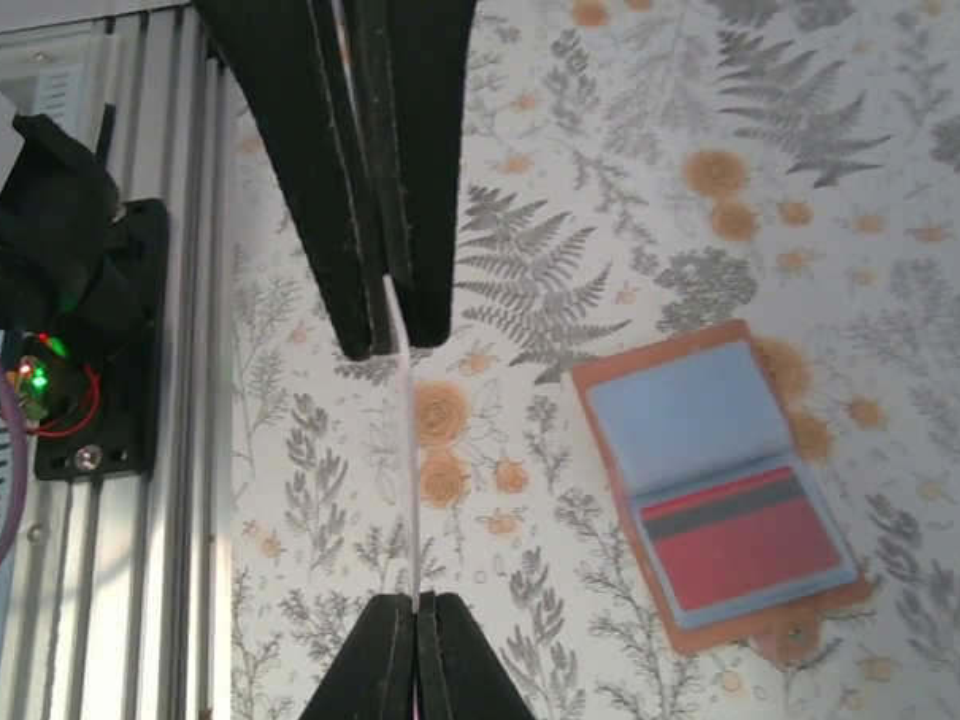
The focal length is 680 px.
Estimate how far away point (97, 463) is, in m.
0.392
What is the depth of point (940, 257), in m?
0.409
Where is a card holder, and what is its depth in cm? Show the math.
Location: (746, 563)
Edges: (659, 342), (787, 659)
Apparent size = √((787 - 659)² + (659 - 342)²) = 342 px
Physical size ≈ 17.1 cm
Depth = focal length · physical size / apparent size = 680 · 17.1 / 342 = 34.0 cm
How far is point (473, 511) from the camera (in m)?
0.374
